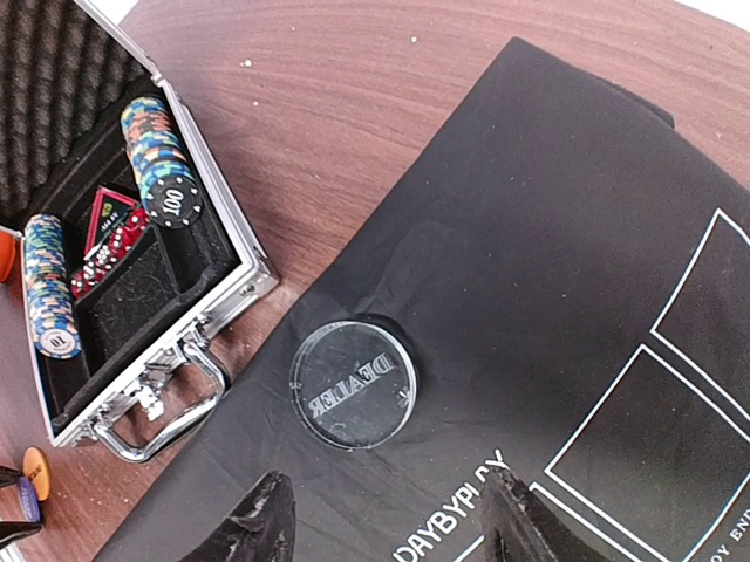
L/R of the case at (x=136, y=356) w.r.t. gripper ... Left.
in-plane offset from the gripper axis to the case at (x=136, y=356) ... Left 5.4 inches, down 1.1 inches.
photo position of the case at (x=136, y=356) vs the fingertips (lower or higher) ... Higher.
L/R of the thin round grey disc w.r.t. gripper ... Left.
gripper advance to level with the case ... 3.7 inches.
